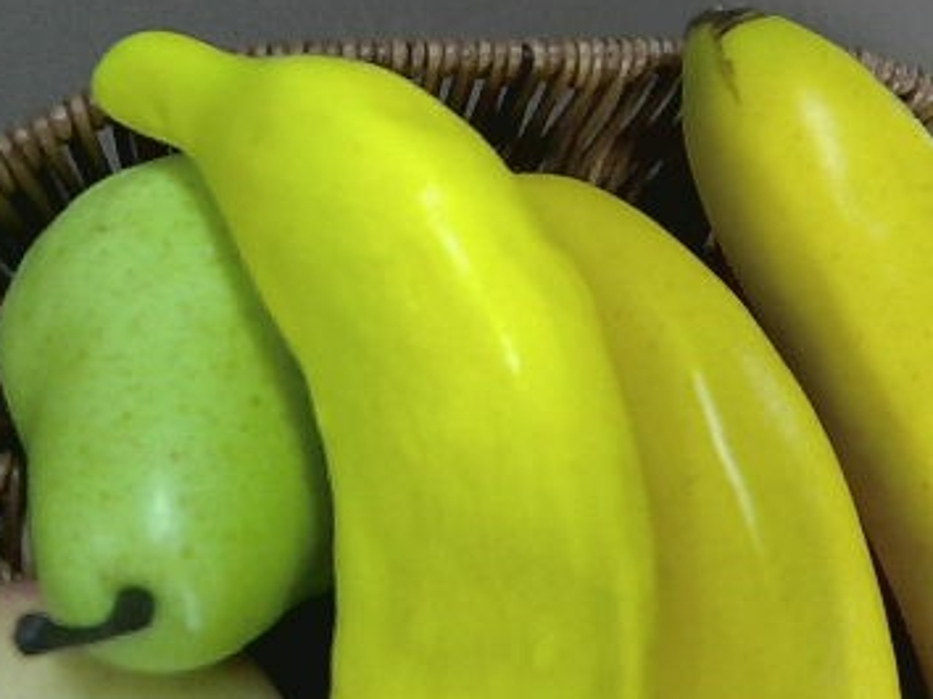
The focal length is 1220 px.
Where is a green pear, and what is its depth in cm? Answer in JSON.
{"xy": [151, 378], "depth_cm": 15.9}
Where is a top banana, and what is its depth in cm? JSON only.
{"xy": [438, 325], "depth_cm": 14.2}
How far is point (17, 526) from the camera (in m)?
0.223
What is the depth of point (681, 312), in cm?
16.3
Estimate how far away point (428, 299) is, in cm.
14.3
